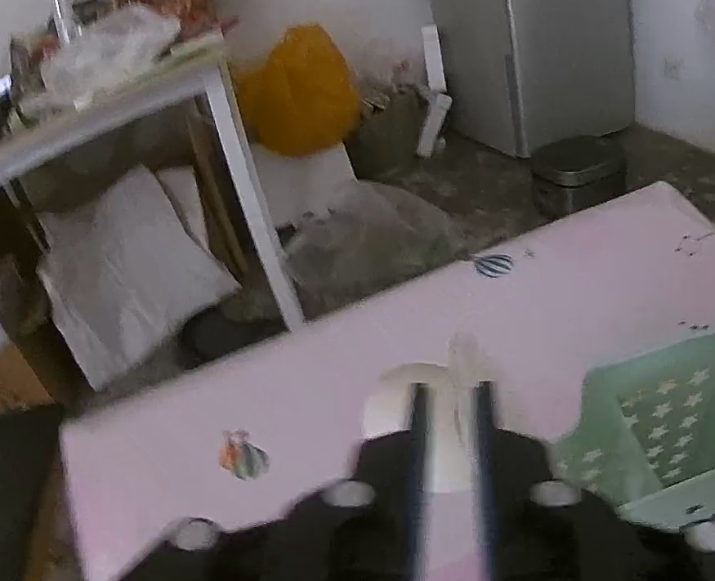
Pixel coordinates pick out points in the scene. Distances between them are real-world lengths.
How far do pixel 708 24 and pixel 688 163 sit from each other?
65.2 cm

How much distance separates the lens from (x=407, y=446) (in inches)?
3.72

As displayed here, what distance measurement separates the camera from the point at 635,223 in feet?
1.63

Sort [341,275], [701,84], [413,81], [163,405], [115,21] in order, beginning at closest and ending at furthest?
[163,405]
[115,21]
[341,275]
[701,84]
[413,81]

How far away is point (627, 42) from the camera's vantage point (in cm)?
162.8

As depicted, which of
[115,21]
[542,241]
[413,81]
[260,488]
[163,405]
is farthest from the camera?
[413,81]

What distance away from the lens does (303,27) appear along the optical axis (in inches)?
65.33

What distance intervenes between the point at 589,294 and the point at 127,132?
5.556ft

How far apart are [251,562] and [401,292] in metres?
0.44

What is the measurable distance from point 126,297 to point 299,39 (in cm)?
105.7

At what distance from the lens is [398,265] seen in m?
1.34

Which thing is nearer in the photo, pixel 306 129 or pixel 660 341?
pixel 660 341

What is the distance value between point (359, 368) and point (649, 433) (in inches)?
10.56

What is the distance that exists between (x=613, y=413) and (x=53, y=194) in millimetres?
1986

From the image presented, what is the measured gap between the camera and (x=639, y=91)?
1.80 m

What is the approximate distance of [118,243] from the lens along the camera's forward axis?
1.32m

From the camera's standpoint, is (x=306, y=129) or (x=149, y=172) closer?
(x=149, y=172)

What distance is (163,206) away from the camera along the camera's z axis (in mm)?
1375

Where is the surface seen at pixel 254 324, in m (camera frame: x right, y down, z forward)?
(-0.287, 0.092, 1.369)

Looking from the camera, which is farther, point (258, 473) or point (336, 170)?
point (336, 170)

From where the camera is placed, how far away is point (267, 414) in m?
0.41

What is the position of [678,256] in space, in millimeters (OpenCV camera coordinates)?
(324, -34, 434)

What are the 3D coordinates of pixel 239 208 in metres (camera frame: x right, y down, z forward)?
(-0.405, -0.271, 1.662)
